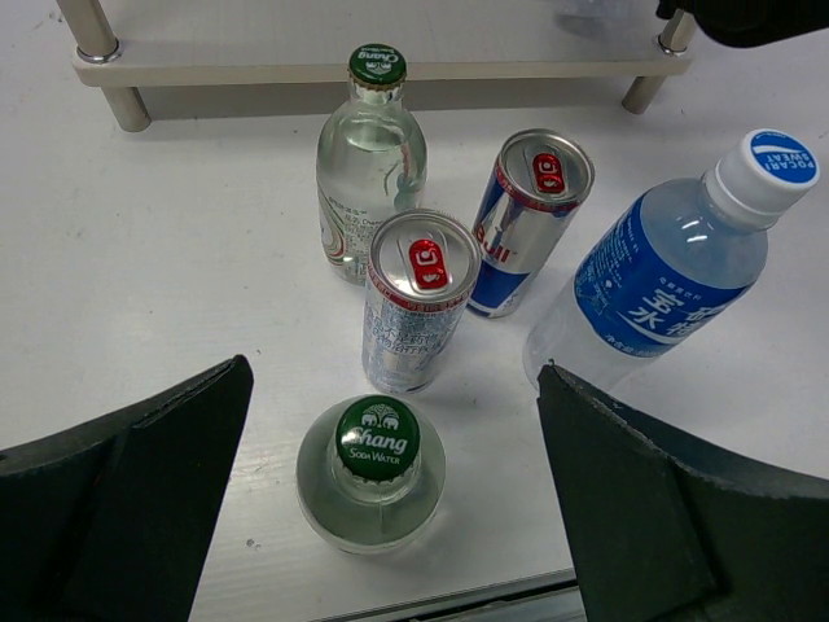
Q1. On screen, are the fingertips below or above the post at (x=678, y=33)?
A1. In the picture, the fingertips are below the post at (x=678, y=33).

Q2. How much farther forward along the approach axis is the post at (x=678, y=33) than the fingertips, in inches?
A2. I'd say 14.4 in.

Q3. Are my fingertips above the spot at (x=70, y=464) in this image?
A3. Yes.

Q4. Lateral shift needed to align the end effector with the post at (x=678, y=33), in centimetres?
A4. Best guess: 22.1 cm to the right.

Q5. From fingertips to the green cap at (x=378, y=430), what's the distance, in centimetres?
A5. The fingertips are 2.1 cm from the green cap at (x=378, y=430).

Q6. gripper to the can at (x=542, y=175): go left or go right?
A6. Should be right.

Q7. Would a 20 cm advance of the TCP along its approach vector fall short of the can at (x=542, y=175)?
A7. No.

